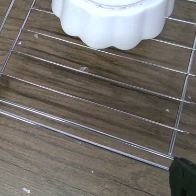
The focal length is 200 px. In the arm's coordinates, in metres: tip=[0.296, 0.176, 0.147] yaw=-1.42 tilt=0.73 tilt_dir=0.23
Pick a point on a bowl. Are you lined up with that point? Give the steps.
Bowl: pixel (114, 8)
Where the gripper would land, going straight down: (82, 163)
Error right in the picture ≈ 0.033 m
Error up in the picture ≈ 0.136 m
Picture right, in the arm's axes = (cos(yaw), sin(yaw)) = (cos(-1.42), sin(-1.42)) = (0.150, -0.989)
Picture up, in the arm's axes = (-sin(yaw), cos(yaw)) = (0.989, 0.150)
Move = error right × picture right + error up × picture up = 0.033 × (0.150, -0.989) + 0.136 × (0.989, 0.150) = (0.139, -0.012) m
New position = tip + move = (0.296, 0.176) + (0.139, -0.012) = (0.435, 0.164) m
Distance to move = √(0.139² + (-0.012)²) = 0.140 m
Lined up (within 0.02 m)? 0.140 ≥ 0.02, so no
